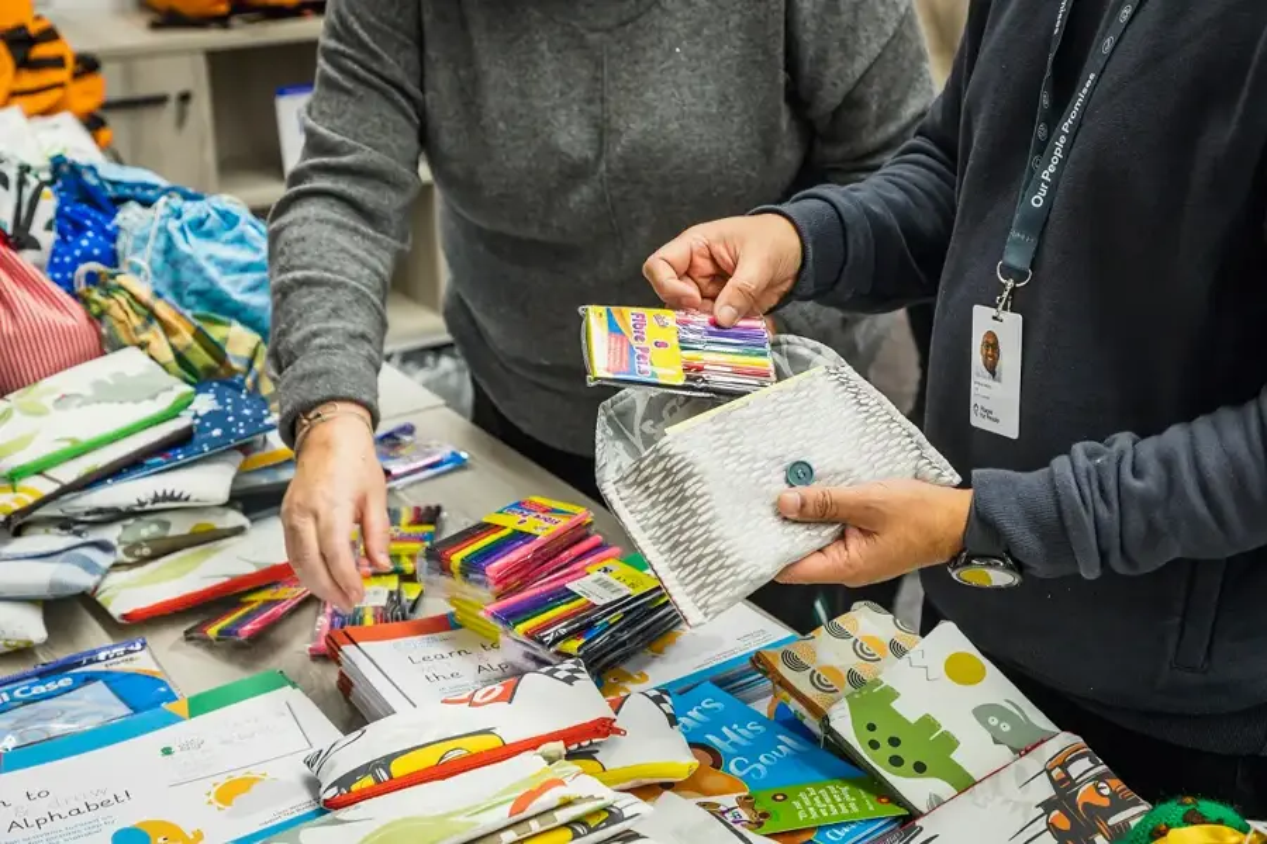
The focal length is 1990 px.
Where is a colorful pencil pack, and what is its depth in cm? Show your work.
Position in the image: (676, 350)
Edge pixels: (582, 339), (773, 362)
Span in the image = √((773 − 582)² + (362 − 339)²) = 192 px
Physical span ≈ 14.7 cm
Distance = focal length × physical span / span in the image = 1990 × 14.7 / 192 = 152.4 cm
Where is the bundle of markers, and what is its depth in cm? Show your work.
Position in the image: (587, 614)
Edge pixels: (490, 619), (669, 602)
Span in the image = √((669 − 490)² + (619 − 602)²) = 180 px
Physical span ≈ 14.9 cm
Distance = focal length × physical span / span in the image = 1990 × 14.9 / 180 = 164.7 cm
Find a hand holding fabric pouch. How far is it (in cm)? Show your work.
Position in the image: (745, 471)
Edge pixels: (621, 519), (900, 412)
Span in the image = √((900 − 621)² + (519 − 412)²) = 299 px
Physical span ≈ 21.6 cm
Distance = focal length × physical span / span in the image = 1990 × 21.6 / 299 = 143.8 cm
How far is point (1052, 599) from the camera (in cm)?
156.2
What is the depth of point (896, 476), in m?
1.461
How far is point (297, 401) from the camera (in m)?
1.716
